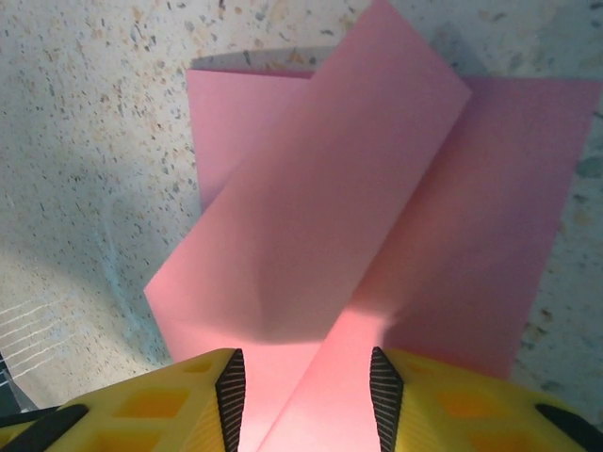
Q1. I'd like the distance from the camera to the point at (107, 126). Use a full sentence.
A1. The camera sees the point at (107, 126) at a depth of 5.5 in.

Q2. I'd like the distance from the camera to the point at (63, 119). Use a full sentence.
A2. The camera sees the point at (63, 119) at a depth of 6.3 in.

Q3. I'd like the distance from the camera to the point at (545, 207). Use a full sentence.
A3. The camera sees the point at (545, 207) at a depth of 2.4 in.

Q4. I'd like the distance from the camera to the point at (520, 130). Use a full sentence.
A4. The camera sees the point at (520, 130) at a depth of 2.4 in.

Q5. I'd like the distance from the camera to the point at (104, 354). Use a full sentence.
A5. The camera sees the point at (104, 354) at a depth of 9.3 in.

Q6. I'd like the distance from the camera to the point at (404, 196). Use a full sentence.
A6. The camera sees the point at (404, 196) at a depth of 2.9 in.

